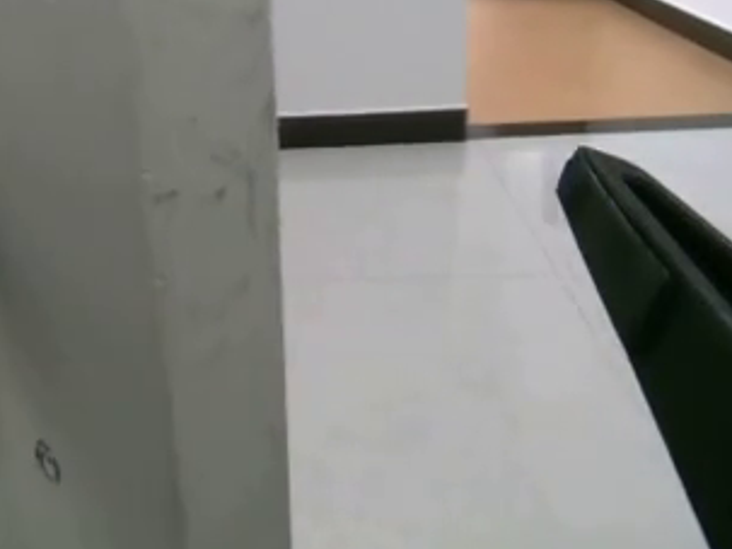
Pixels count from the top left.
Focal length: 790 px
Query: depth of pixel (20,18)
Reply in plain English.
Result: Roughly 3.4 inches from the viewpoint.
Query: Looking at this photo, what's the depth of pixel (175,233)? Reply in plain English.
Result: Roughly 3.3 inches.
Query: What's the distance to pixel (397,59) from the camera position? Reply in plain English.
Result: Roughly 65.8 inches.
